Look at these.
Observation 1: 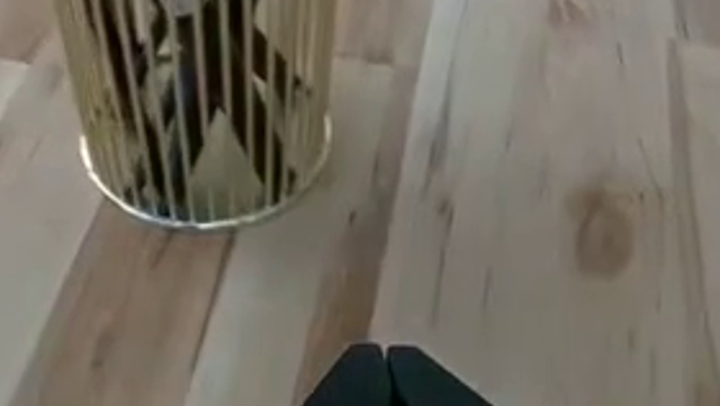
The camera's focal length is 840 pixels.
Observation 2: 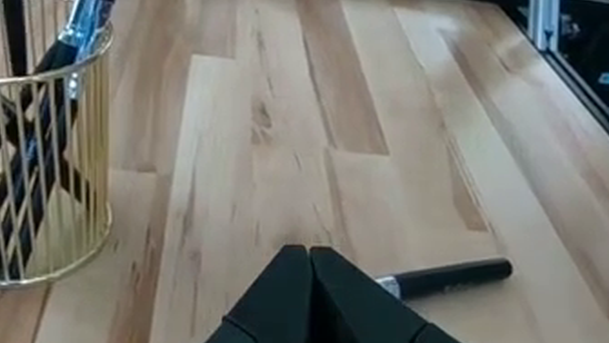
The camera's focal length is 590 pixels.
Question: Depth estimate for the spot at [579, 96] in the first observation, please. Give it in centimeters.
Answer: roughly 29.4 cm

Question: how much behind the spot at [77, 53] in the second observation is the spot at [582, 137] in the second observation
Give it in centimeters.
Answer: roughly 22.2 cm

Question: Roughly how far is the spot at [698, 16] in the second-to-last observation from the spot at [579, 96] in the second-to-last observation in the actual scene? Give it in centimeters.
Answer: roughly 7.1 cm

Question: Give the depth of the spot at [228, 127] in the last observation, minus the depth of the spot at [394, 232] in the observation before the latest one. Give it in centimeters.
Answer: 11.0 cm

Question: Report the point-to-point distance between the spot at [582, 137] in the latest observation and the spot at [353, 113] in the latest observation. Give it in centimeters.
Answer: roughly 17.4 cm

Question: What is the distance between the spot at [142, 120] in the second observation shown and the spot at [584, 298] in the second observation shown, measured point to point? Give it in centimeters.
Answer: roughly 26.0 cm

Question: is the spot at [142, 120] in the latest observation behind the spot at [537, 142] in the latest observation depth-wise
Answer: no

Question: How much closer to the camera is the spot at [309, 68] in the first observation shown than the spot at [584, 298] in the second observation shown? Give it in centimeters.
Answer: 7.3 cm

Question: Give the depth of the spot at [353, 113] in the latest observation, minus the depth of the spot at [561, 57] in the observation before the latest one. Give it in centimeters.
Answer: 9.9 cm

